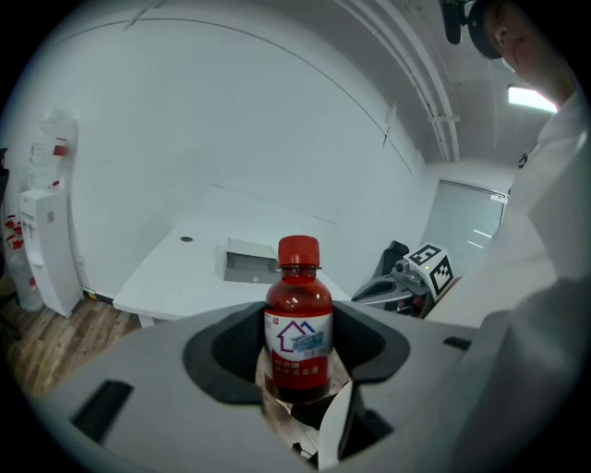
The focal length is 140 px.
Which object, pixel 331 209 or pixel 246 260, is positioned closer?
pixel 246 260

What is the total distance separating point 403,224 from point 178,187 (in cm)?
237.1

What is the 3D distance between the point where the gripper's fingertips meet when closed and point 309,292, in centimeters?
3.6

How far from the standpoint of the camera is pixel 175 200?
1.885ft

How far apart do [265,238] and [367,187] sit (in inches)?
39.60

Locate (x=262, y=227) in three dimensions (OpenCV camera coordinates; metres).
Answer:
(-0.216, -0.050, 0.856)

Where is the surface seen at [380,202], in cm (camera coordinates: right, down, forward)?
(87.8, -34.6, 131.1)

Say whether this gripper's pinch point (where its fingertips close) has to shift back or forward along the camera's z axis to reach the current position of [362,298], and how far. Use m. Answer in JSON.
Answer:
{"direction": "forward", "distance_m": 0.105}

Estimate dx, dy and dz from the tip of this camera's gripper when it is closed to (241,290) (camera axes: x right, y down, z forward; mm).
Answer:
(-189, 125, 308)

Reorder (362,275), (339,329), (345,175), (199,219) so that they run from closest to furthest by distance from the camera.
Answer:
(339,329) < (199,219) < (345,175) < (362,275)

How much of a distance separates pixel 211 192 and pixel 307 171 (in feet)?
1.953

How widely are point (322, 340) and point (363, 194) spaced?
4.290 ft

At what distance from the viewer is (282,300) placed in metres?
0.078

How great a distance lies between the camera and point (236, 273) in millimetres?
439

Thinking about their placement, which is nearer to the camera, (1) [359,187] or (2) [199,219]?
(2) [199,219]

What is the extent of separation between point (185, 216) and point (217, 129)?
0.486 meters

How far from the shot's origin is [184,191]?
584 mm

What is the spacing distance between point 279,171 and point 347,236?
833 millimetres

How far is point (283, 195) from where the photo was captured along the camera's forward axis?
84.4 centimetres

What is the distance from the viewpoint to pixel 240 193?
0.727 meters

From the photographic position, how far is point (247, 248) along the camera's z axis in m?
0.591

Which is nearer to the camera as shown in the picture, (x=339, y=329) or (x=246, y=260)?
(x=339, y=329)

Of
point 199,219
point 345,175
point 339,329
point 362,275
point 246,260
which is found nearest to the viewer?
point 339,329

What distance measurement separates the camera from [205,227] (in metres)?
0.693

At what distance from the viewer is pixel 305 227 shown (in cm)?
100.2

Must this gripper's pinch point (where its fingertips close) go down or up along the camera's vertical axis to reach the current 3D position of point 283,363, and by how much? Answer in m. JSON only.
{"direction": "down", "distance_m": 0.023}

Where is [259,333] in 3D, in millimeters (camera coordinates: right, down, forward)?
(-23, 62, 76)
